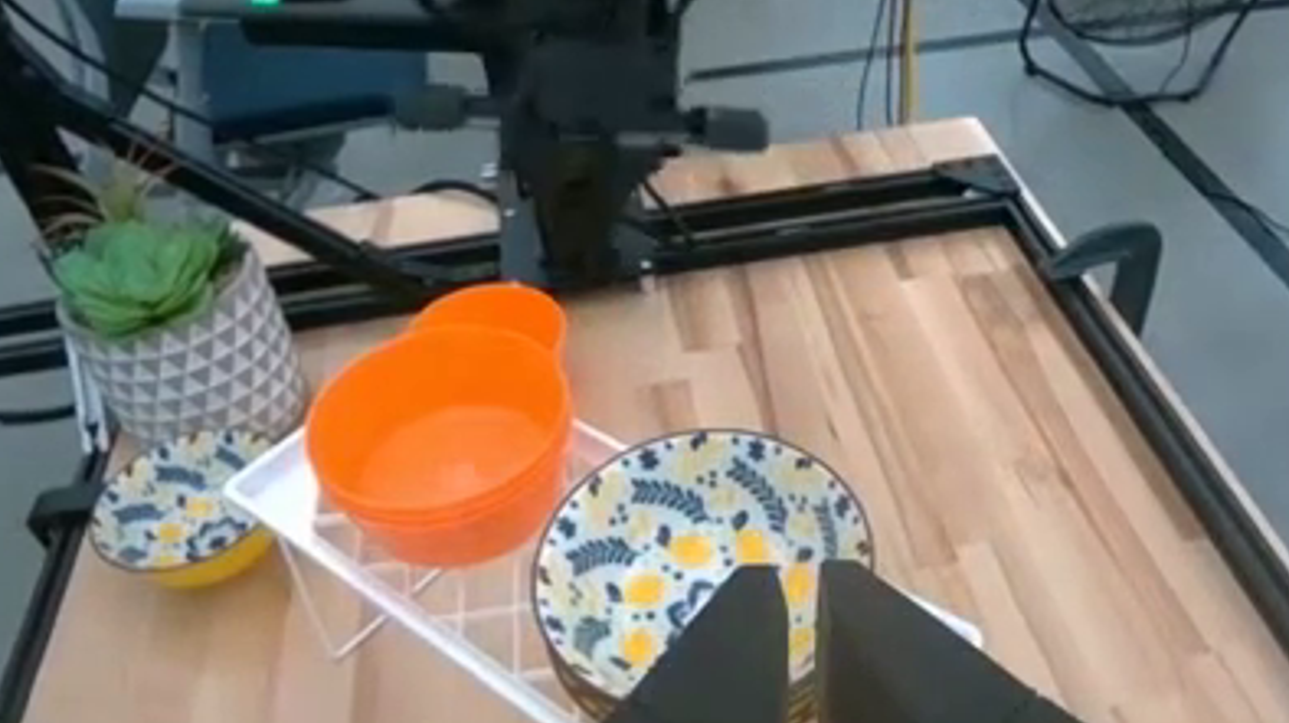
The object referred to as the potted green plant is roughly 17.8 centimetres long.
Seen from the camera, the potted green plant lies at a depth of 67.6 centimetres.
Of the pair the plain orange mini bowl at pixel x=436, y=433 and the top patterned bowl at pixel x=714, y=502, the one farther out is the plain orange mini bowl.
